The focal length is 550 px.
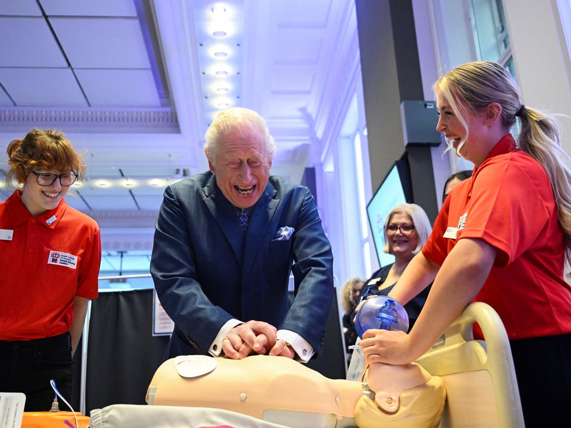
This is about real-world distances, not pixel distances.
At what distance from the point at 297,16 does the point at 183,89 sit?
1.64m

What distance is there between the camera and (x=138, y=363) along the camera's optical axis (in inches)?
135

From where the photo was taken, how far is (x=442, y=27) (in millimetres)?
3527

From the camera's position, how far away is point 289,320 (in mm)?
1367

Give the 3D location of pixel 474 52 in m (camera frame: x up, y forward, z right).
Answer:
(1.02, 3.48, 1.20)

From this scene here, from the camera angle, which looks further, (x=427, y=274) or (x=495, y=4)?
(x=495, y=4)

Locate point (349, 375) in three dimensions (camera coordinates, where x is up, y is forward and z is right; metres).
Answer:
(-0.50, 1.68, 0.20)

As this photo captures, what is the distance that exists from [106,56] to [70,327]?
15.5 ft

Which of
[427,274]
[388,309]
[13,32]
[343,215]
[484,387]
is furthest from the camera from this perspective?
[343,215]

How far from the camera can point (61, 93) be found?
6770 mm

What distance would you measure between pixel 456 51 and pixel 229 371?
3.07m

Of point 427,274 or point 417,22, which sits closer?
point 427,274

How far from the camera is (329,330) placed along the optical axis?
3582 millimetres

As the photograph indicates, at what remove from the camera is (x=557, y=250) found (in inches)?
43.2

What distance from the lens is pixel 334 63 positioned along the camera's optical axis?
20.5 ft

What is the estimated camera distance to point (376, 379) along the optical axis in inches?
39.6

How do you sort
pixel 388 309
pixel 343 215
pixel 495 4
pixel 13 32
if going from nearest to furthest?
pixel 388 309 → pixel 495 4 → pixel 13 32 → pixel 343 215

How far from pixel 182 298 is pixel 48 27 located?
5.01 m

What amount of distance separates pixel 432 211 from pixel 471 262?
8.07 ft

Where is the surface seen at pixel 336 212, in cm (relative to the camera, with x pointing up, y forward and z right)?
(2, 746, 69)

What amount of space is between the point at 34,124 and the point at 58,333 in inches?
243

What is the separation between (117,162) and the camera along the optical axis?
818 centimetres

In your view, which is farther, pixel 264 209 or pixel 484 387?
pixel 264 209
